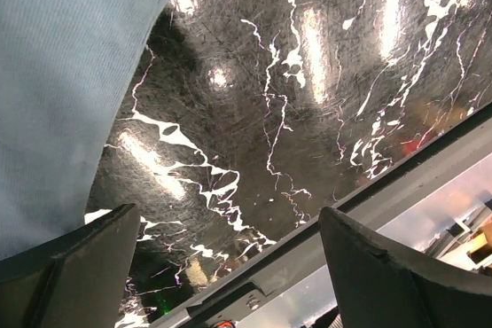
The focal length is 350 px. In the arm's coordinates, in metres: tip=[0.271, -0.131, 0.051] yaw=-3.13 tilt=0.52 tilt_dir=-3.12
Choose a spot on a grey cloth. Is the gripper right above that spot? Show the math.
Grey cloth: pixel (49, 27)
Going straight down, the gripper lands at: (188, 151)
Error right in the picture ≈ -0.040 m
Error up in the picture ≈ 0.087 m
Picture right, in the arm's axes = (cos(yaw), sin(yaw)) = (cos(-3.13), sin(-3.13)) = (-1.000, -0.012)
Picture up, in the arm's axes = (-sin(yaw), cos(yaw)) = (0.012, -1.000)
Move = error right * picture right + error up * picture up = -0.040 * (-1.000, -0.012) + 0.087 * (0.012, -1.000) = (0.041, -0.087) m
New position = tip + move = (0.271, -0.131) + (0.041, -0.087) = (0.312, -0.218) m
Distance to move = sqrt(0.041^2 + (-0.087)^2) = 0.096 m
Lined up (within 0.02 m)? 0.096 >= 0.02, so no
